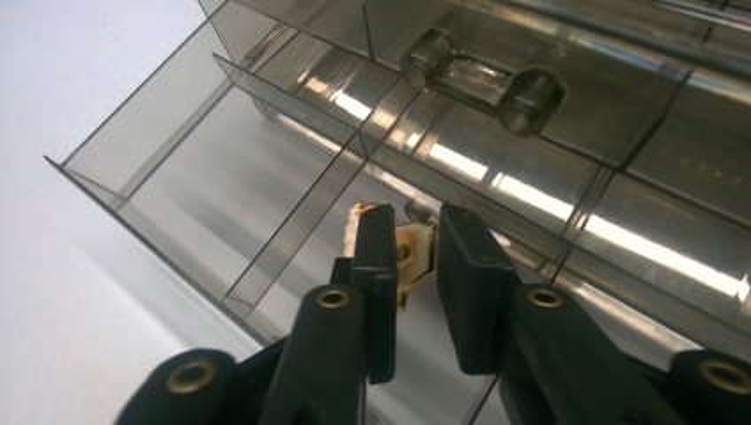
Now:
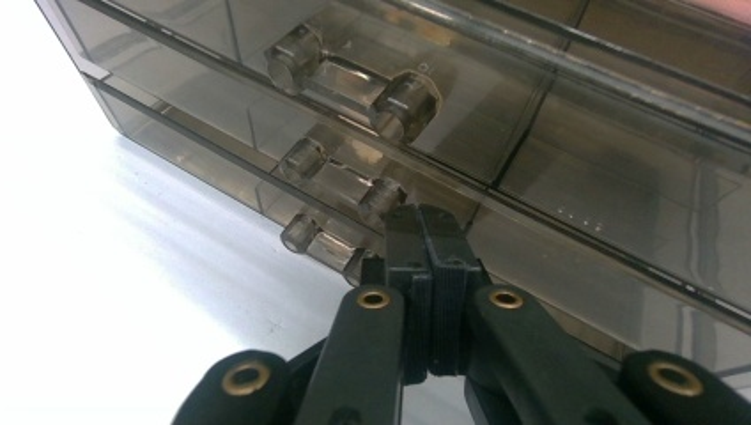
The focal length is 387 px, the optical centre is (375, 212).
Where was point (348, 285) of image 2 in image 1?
hidden
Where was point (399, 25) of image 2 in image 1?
[526, 21]
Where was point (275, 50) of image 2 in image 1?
[410, 57]
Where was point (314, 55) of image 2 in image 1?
[444, 56]
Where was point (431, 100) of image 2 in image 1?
[558, 92]
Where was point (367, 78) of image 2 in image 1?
[494, 74]
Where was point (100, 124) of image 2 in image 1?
[250, 112]
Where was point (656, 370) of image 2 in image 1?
on the gripper
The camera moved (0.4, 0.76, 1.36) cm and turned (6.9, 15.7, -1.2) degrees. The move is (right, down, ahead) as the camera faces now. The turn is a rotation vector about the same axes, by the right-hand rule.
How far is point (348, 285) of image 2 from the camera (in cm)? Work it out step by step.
In image 1: hidden, so can't triangulate
Depth ≈ 14.4 cm
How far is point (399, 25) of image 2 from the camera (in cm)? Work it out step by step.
In image 1: (526, 21)
Lens distortion: small
Corrected for the turn = (526, 21) rotated by (-6.9, -15.7, 1.2) degrees = (412, 88)
Parallax in y = 88 − 25 = 63 px
Pixels from centre = 88 − 212 = -124 px
Depth = (focal length × move down − pixels from centre × move ahead) ÷ parallax = (387 × 0.76 − (-124) × 1.36) ÷ 63 = (294.12 − (-168.64)) ÷ 63 = 462.76 ÷ 63 = 7.3 cm
